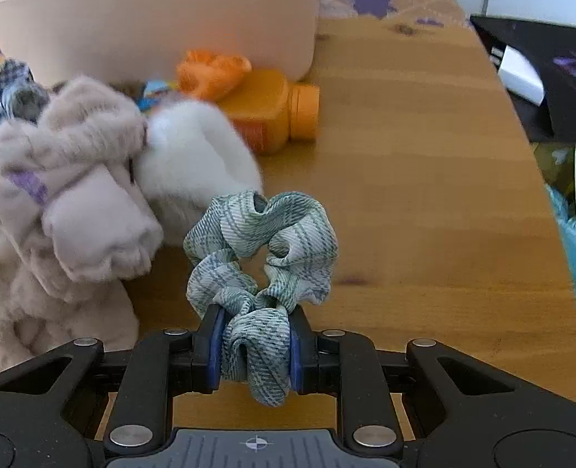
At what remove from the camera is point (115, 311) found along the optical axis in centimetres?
19.8

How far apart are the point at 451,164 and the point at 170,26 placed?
8.40 inches

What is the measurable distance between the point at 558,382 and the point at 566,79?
38.0cm

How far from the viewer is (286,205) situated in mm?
118

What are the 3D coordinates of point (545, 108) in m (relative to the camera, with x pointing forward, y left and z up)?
(0.377, -0.290, 0.133)

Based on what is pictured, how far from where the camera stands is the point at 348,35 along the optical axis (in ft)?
1.13

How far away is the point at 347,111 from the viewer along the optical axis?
0.969ft

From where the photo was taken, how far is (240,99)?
250mm

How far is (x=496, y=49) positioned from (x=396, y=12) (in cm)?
13.8

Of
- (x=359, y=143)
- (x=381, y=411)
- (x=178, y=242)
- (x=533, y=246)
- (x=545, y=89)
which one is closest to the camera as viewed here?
(x=381, y=411)

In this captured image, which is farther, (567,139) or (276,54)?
(567,139)

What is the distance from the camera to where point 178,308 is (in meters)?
0.22

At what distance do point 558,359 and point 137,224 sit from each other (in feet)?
0.80

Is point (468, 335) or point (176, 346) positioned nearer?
point (176, 346)

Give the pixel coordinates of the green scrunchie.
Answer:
(263,246)

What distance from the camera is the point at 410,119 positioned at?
292mm

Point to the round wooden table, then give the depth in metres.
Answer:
[413,185], 0.263 metres

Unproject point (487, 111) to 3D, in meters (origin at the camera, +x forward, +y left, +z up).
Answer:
(0.299, -0.166, 0.098)

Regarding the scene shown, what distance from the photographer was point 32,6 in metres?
0.21
